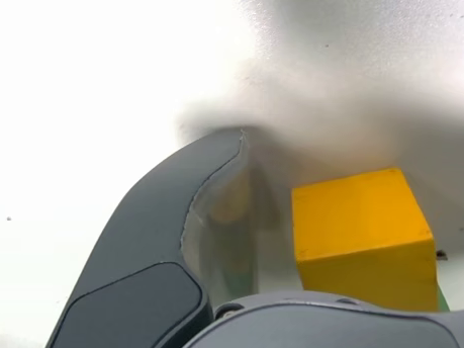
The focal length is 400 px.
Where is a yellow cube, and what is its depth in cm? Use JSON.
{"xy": [361, 230], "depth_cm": 12.0}
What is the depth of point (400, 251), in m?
0.11
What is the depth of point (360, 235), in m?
0.12
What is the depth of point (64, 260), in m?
0.18
